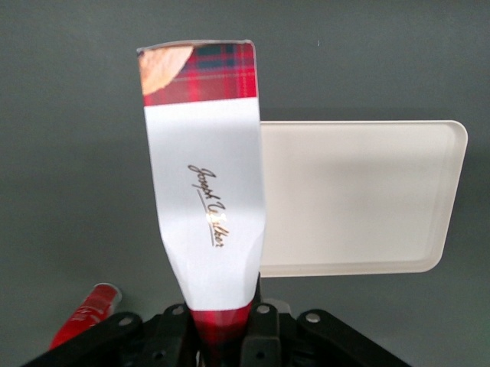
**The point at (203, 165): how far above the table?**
34.6 cm.

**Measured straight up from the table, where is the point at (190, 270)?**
35.1 cm.

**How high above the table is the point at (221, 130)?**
34.5 cm.

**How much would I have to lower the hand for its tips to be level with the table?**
30.6 cm.

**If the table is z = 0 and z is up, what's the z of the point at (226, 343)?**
35.7 cm.

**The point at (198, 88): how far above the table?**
34.4 cm.

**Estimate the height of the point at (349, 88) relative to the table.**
0.0 cm.

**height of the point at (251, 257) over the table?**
34.9 cm.

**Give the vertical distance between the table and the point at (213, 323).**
35.5 cm.

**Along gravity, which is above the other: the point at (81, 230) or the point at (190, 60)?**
The point at (190, 60).

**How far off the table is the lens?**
44.7 cm.

